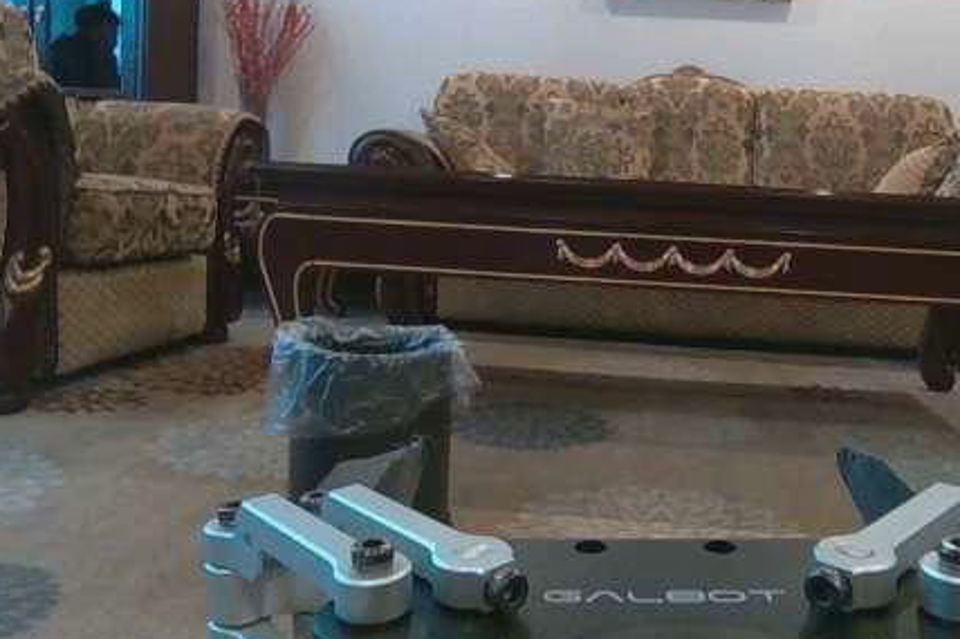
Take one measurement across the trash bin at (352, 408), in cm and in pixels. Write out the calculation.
Physical span ≈ 24.0 cm
Edge pixels: (267, 395), (449, 424)
Span in pixels = √((449 - 267)² + (424 - 395)²) = 184 px
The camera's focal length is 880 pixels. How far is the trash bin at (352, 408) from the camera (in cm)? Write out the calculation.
Distance = focal length · physical span / span in pixels = 880 · 24.0 / 184 = 114.8 cm
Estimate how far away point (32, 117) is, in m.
1.643
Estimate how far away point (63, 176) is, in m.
1.749
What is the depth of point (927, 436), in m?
1.904
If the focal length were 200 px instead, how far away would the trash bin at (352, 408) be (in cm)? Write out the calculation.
Distance = focal length · physical span / span in pixels = 200 · 24.0 / 184 = 26.1 cm
